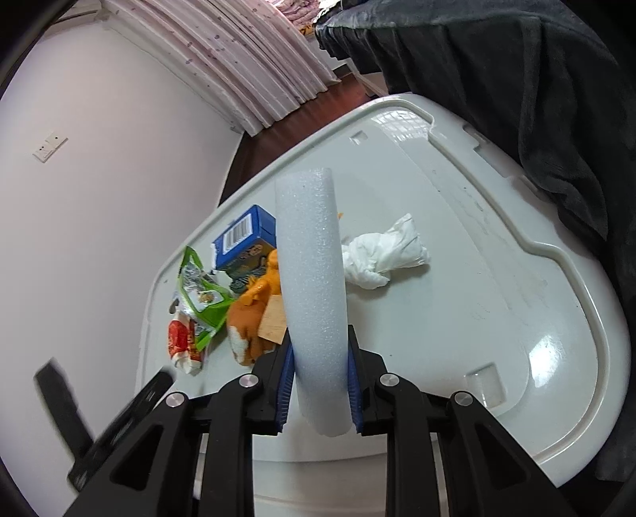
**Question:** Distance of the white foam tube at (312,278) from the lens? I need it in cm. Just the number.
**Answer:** 9.5

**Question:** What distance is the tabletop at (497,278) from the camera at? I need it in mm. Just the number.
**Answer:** 125

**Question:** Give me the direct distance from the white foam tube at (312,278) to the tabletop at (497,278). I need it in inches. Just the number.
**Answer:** 4.7

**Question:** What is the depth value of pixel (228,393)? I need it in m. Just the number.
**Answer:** 0.069

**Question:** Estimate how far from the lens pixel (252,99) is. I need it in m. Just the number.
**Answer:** 1.436

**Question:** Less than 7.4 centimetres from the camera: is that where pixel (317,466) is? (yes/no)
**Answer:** No

